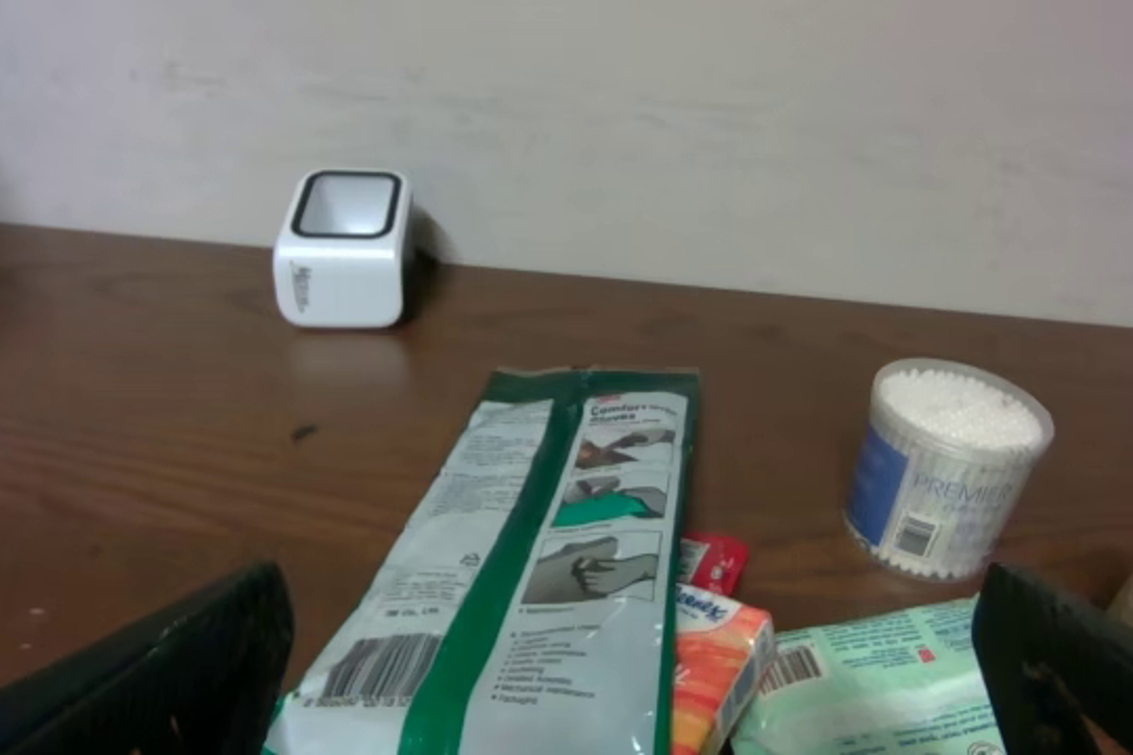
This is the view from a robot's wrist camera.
**Cropping away the half of the image without the boxy white scanner at pixel [345, 242], which half would be kept, left or right?**
Left

**If the camera pans steadily, which direction, left or right, makes the boxy white scanner at pixel [345, 242] drop out of view soonest?**
Right

**From one position equally far from both, which of the barcode at pixel [376, 674] or the boxy white scanner at pixel [345, 242] would only fit entirely in the frame at a wider zoom?**
The boxy white scanner

**After mirroring the image left-to-right, is the barcode at pixel [376, 674] on the left or right side?**
Right

**At the same range, which of the barcode at pixel [376, 674] or the boxy white scanner at pixel [345, 242] would return fewer points to a depth camera?**
The barcode

